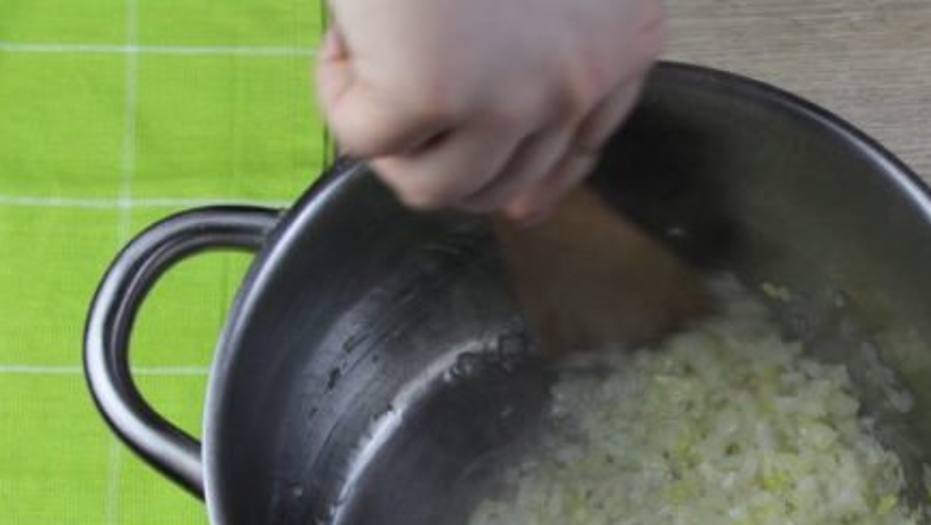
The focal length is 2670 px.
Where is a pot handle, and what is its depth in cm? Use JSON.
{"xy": [120, 324], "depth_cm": 76.4}
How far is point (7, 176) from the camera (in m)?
0.941
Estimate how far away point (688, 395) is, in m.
0.888
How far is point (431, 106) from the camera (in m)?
0.642
